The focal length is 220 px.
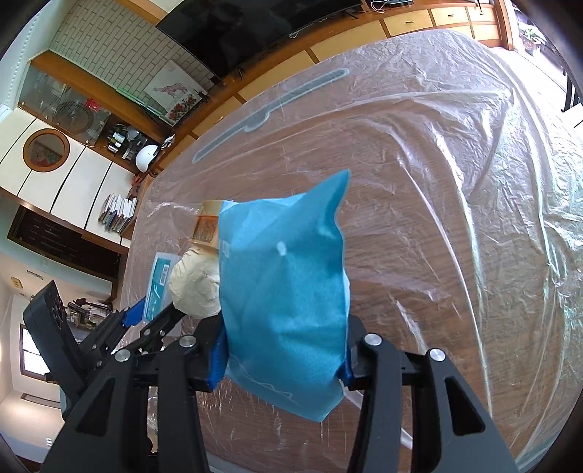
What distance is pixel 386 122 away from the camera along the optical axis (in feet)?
0.491

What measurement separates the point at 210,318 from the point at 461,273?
5.12 inches

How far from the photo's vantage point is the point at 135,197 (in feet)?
5.173

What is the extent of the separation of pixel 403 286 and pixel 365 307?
25mm

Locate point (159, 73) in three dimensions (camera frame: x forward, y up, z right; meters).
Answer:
(1.278, 1.466, -1.034)

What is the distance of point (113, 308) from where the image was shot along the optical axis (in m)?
2.548

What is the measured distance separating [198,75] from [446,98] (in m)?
2.047

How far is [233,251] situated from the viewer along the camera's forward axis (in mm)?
81

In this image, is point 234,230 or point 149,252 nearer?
point 234,230

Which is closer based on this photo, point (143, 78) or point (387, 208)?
point (387, 208)

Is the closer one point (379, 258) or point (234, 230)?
point (234, 230)

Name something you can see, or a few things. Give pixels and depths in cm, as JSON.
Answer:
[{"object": "soft blue plastic pouch", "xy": [284, 309], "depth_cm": 7.2}]

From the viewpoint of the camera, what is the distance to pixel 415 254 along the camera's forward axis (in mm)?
112

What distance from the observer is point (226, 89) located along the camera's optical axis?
1291 mm

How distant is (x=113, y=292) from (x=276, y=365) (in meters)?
3.615

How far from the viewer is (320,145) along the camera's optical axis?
181 mm

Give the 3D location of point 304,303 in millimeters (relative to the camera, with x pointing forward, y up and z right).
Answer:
(72, -19, 8)

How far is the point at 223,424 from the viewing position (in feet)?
0.458
